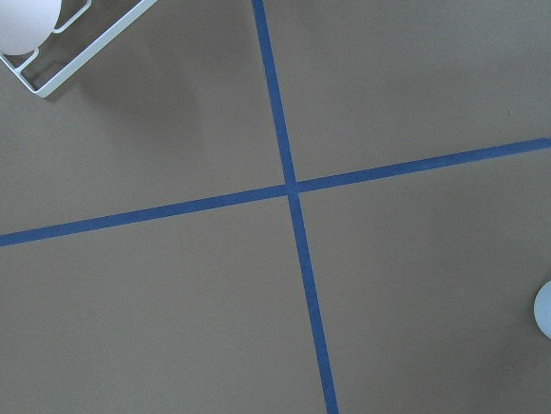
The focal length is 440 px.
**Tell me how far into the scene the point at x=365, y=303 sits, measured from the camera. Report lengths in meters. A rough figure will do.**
0.39 meters

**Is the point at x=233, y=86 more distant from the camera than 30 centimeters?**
yes

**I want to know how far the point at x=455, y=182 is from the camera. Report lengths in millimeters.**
394 millimeters

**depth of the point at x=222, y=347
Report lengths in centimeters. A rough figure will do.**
39 centimeters

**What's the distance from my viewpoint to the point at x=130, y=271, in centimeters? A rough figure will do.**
39 centimeters

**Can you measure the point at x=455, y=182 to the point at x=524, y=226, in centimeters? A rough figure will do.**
7 centimeters

